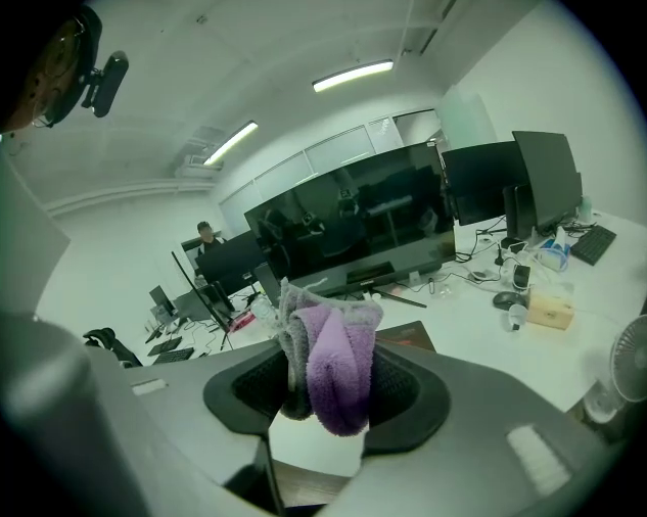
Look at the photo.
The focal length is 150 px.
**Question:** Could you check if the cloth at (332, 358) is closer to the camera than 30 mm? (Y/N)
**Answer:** N.

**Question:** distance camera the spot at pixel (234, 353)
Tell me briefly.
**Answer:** Approximately 71 mm.

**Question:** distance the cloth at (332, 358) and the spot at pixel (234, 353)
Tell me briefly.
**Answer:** Roughly 54 mm in a straight line.

